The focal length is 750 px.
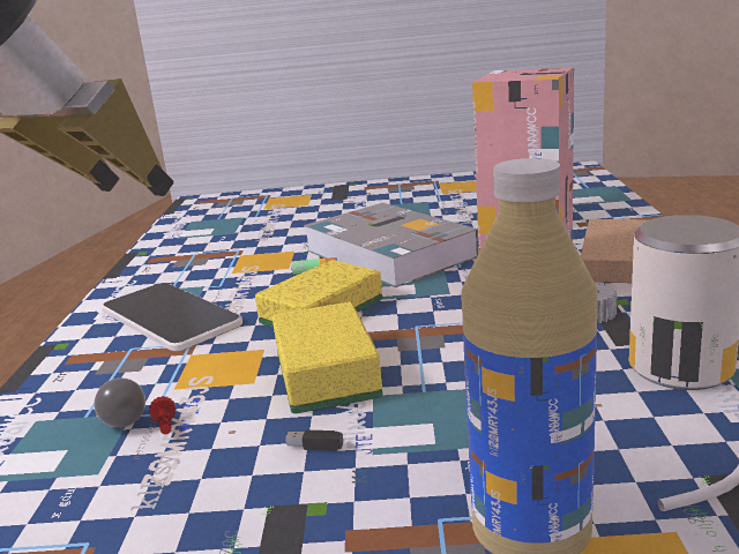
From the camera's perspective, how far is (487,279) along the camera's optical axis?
348 millimetres

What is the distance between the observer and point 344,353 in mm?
552

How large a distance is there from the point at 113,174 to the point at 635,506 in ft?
1.17

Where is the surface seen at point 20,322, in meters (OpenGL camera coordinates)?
(-1.262, -0.165, -2.694)

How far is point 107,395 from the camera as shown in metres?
0.54

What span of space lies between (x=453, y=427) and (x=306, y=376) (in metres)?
0.11

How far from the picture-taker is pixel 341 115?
1.16m

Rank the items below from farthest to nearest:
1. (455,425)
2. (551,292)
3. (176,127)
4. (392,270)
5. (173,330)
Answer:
(176,127) → (392,270) → (173,330) → (455,425) → (551,292)

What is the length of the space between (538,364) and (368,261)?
45.6cm

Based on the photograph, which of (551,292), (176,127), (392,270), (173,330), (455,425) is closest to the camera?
(551,292)

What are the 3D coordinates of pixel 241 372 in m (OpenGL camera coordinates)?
(-0.106, -0.079, -0.619)

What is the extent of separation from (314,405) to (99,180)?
0.22 metres

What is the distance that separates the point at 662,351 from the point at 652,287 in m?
0.05

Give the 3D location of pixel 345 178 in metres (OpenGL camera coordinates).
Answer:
(-0.038, 0.158, -1.191)

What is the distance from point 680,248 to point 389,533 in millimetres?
265

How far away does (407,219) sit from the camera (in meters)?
0.86

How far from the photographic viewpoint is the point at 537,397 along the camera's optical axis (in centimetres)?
35.1

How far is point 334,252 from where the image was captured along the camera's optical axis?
0.84m

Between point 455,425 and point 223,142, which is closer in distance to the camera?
point 455,425

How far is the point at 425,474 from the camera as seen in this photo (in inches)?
18.42

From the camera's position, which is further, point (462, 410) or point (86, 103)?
point (462, 410)

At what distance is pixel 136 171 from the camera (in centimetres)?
38.5
